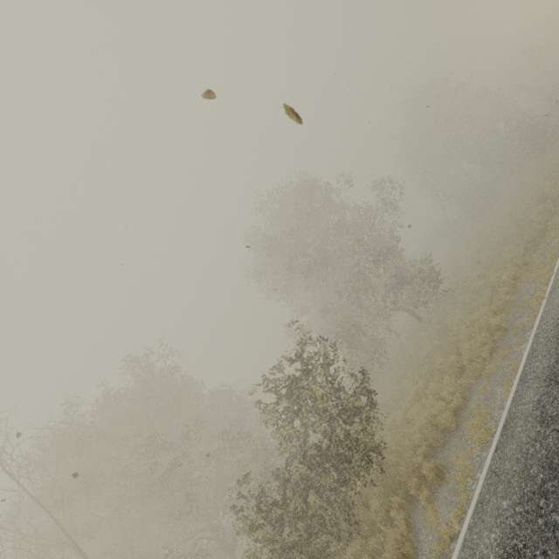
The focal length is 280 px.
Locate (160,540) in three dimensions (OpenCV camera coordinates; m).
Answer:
(-7.65, 16.73, 17.94)

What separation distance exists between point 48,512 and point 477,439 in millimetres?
15571

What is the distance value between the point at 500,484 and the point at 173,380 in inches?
726

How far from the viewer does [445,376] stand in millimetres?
11398

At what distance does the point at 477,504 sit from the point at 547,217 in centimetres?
1413

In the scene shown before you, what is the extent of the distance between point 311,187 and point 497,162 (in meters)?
26.9

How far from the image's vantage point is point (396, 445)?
1062 cm

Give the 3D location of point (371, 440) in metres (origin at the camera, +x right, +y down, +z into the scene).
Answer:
(2.89, 5.05, 8.76)

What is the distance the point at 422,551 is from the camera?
602 cm

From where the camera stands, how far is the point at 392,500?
773 cm

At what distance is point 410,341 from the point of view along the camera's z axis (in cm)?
2330

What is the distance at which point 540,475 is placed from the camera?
14.6 ft

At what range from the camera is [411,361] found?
1770 cm

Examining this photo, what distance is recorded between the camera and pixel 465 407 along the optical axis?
8.52 meters

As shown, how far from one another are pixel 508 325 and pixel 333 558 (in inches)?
389

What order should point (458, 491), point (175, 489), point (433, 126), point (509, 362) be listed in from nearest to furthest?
point (458, 491), point (509, 362), point (175, 489), point (433, 126)

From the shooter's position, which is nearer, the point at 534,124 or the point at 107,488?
the point at 107,488

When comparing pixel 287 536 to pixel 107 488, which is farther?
pixel 107 488

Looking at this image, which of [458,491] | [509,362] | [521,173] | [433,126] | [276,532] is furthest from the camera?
[433,126]

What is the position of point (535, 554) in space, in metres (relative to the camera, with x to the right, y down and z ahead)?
(3.41, 3.65, 3.71)

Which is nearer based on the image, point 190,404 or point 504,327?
point 504,327

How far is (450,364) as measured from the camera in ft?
36.1
